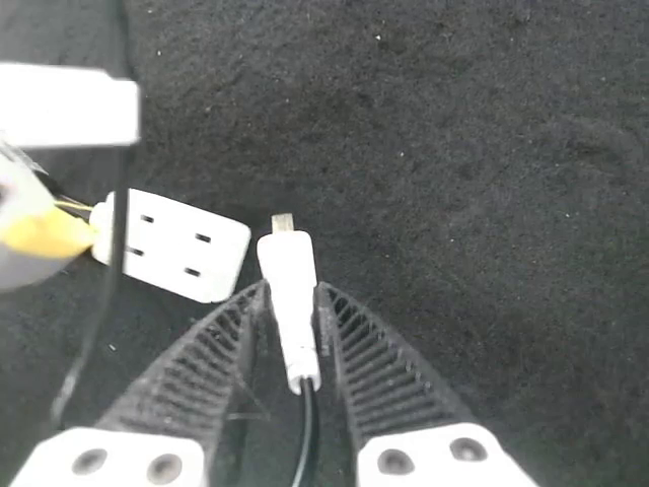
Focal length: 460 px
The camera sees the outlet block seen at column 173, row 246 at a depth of 173 mm.
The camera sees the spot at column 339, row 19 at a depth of 181 mm.
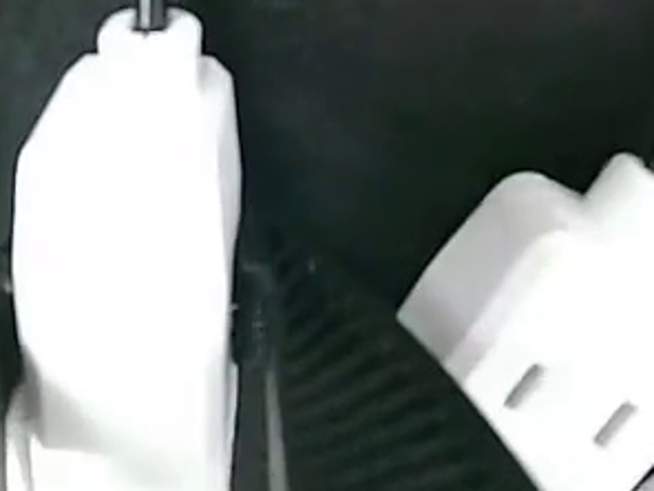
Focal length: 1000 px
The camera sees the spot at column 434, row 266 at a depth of 128 mm.
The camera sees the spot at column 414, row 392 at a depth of 102 mm.
